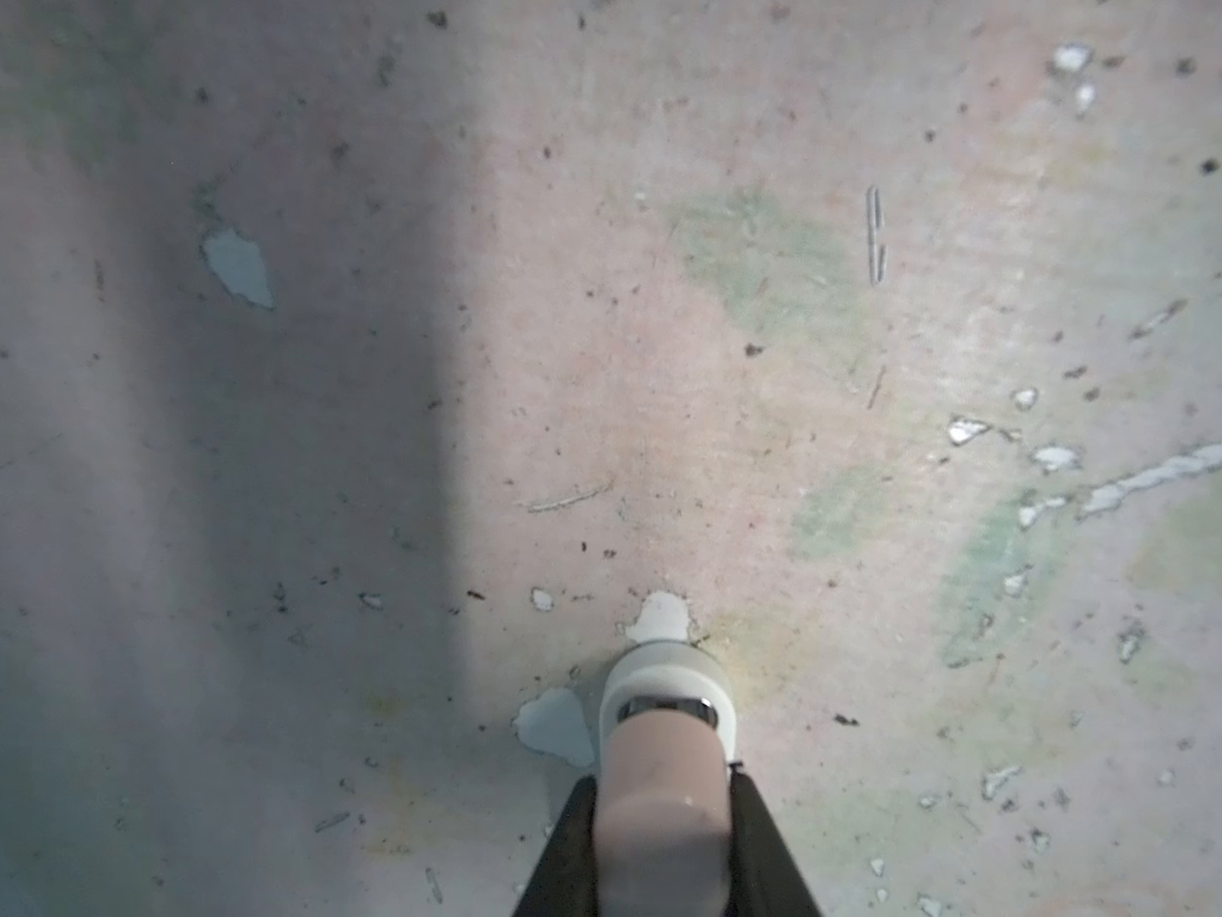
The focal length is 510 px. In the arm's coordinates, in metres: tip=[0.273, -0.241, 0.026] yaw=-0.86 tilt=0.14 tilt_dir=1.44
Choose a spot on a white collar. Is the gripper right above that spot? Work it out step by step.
White collar: pixel (665, 666)
Going straight down, the gripper lands at: (662, 715)
Error right in the image ≈ 0.002 m
Error up in the image ≈ 0.018 m
Image right, in the arm's axes = (cos(yaw), sin(yaw)) = (cos(-0.86), sin(-0.86)) = (0.652, -0.758)
Image up, in the arm's axes = (-sin(yaw), cos(yaw)) = (0.758, 0.652)
Move = error right × image right + error up × image up = 0.002 × (0.652, -0.758) + 0.018 × (0.758, 0.652) = (0.015, 0.010) m
New position = tip + move = (0.273, -0.241) + (0.015, 0.010) = (0.288, -0.231) m
Length of the move = √(0.015² + 0.010²) = 0.018 m
Lined up (within 0.02 m)? 0.018 < 0.02, so yes
